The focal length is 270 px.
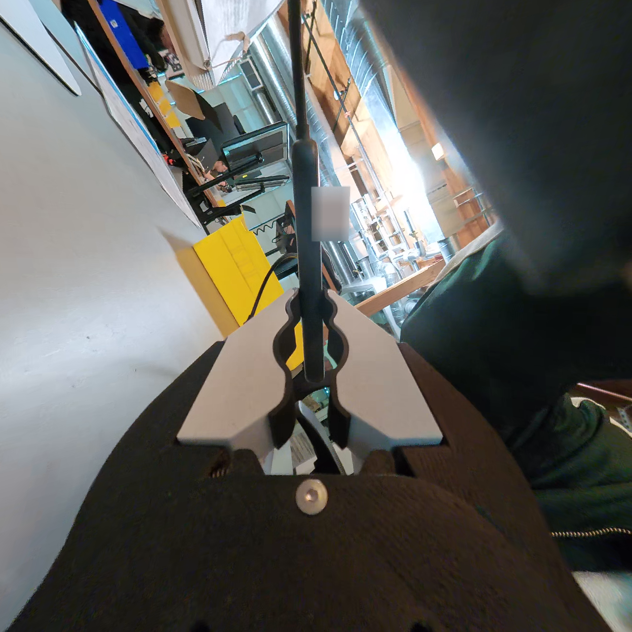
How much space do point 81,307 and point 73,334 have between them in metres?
0.02

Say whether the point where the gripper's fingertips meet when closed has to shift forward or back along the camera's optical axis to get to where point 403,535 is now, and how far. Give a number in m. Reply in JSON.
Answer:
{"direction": "back", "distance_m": 0.107}

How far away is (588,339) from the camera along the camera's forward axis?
0.12 meters

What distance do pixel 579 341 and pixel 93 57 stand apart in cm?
77.7

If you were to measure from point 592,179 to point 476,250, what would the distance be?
0.343 ft

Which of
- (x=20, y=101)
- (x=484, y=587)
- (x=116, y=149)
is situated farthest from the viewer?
(x=116, y=149)

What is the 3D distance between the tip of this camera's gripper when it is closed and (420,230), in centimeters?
349.5

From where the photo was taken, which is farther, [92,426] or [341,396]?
[92,426]

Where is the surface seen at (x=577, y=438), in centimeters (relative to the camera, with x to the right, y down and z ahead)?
(23.2, 10.9, 23.5)

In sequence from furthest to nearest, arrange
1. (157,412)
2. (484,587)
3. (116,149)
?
(116,149) > (157,412) > (484,587)

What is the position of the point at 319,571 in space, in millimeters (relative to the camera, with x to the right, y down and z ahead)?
(1, 40, 41)

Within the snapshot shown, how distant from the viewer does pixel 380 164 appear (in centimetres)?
452.0

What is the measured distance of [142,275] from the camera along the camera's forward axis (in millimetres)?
209

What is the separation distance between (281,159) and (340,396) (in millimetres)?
1580

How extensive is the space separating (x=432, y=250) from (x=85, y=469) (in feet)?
11.94

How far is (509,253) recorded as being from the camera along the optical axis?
11.2cm

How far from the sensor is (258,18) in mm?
334

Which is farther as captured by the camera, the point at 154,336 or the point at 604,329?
the point at 154,336

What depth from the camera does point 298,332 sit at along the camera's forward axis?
0.48 m

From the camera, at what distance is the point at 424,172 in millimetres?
2636

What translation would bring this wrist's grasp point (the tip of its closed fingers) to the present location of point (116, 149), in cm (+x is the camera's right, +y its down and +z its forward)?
(-24.3, -18.8, 17.0)

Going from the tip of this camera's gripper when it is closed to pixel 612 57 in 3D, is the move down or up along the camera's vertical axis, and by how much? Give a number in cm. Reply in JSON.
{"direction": "up", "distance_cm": 3.4}

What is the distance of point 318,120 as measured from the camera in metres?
4.61

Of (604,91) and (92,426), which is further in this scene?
(92,426)

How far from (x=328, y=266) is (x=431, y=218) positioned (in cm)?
154.0

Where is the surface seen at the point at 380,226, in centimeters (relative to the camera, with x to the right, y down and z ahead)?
(116.9, -163.0, 481.8)

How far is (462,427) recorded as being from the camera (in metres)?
0.07
